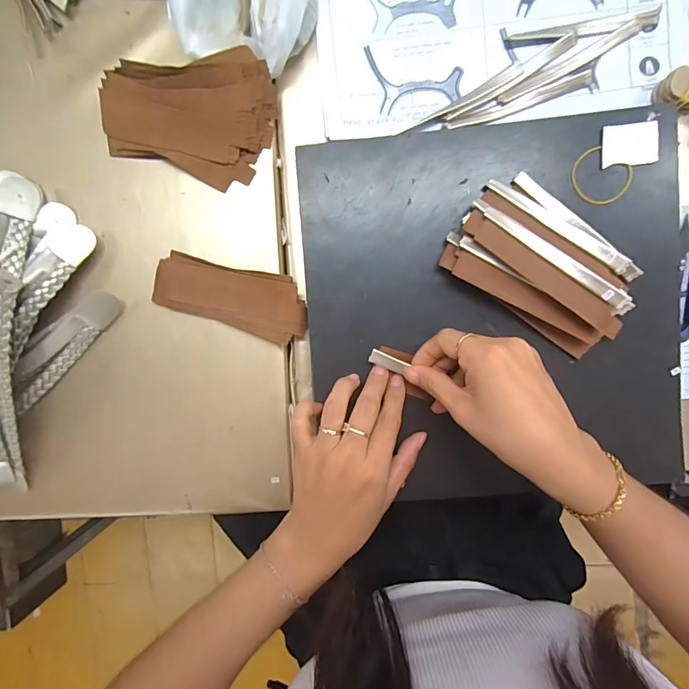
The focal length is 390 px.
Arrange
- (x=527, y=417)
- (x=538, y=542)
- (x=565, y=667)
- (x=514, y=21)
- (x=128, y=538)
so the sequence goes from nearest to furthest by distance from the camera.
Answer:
(x=565, y=667), (x=527, y=417), (x=514, y=21), (x=538, y=542), (x=128, y=538)

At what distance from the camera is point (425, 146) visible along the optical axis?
312mm

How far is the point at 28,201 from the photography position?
12.80 inches

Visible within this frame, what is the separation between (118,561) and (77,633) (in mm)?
291

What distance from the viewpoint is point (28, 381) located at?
0.347 m

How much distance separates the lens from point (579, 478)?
0.238m

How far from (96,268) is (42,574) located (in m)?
0.681

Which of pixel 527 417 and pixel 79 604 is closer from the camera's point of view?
pixel 527 417

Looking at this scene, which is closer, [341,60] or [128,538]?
[341,60]

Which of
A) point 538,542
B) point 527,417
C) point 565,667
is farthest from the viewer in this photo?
point 538,542

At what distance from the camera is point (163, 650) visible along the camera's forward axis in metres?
0.281

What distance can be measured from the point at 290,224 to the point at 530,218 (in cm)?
20.0

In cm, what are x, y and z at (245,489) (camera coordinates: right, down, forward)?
(-9.0, 13.2, 35.4)

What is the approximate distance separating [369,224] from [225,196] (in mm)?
129

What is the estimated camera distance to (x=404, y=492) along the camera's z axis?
336 mm

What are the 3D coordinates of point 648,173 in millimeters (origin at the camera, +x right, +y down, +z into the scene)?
(239, -134, 304)

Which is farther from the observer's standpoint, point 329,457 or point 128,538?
point 128,538

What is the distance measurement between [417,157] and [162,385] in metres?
0.300

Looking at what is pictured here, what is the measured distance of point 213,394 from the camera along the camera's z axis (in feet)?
1.166

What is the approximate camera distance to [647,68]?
0.318 metres

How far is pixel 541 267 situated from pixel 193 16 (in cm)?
33.7

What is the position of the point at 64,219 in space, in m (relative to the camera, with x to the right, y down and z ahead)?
(-0.243, -0.108, 0.336)

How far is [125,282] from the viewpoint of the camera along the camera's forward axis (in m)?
0.342
